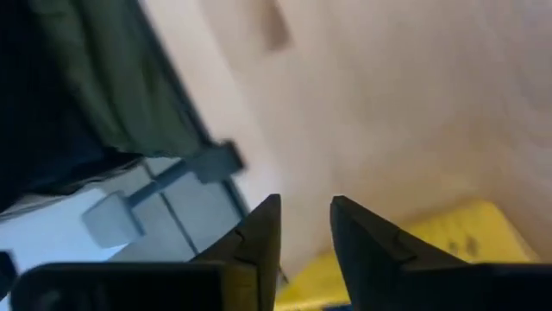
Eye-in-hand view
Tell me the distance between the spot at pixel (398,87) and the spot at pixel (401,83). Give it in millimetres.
Best guess: 2 mm.
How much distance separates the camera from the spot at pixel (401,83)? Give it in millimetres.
I'd estimate 124 mm.
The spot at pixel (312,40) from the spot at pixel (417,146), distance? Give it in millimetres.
About 71 mm apart.
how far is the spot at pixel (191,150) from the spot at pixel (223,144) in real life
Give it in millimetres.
The distance is about 36 mm.
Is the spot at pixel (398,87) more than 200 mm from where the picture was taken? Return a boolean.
false
